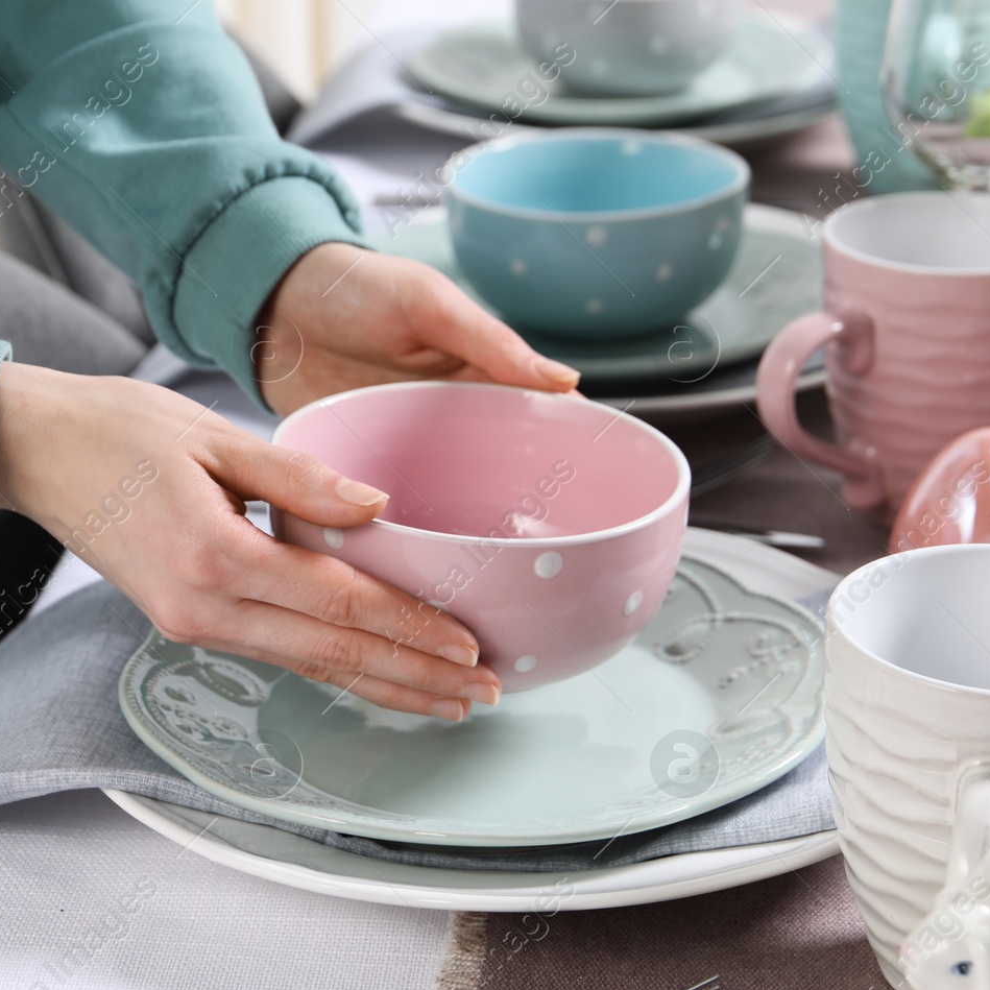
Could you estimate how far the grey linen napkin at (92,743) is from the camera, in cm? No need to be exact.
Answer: 67 cm
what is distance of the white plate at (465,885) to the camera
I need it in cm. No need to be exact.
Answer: 62 cm
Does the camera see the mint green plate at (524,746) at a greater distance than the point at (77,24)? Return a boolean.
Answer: false
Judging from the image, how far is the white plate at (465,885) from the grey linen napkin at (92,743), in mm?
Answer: 132 mm
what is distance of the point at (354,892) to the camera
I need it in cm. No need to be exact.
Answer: 61 cm
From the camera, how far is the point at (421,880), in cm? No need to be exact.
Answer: 62 cm
